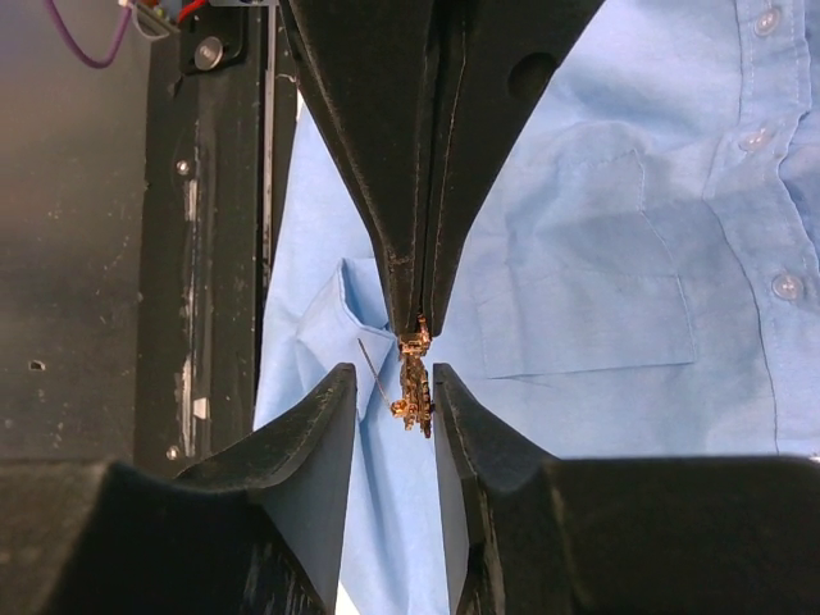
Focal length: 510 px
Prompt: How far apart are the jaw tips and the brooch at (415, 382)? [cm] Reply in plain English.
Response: Right now, the brooch at (415, 382) is 1.3 centimeters from the gripper tips.

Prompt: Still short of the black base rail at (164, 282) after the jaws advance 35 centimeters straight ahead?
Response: no

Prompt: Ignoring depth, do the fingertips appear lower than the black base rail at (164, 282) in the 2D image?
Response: Yes.

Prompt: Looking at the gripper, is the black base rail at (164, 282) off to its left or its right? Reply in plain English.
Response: To line up with the black base rail at (164, 282), the gripper must shift left.

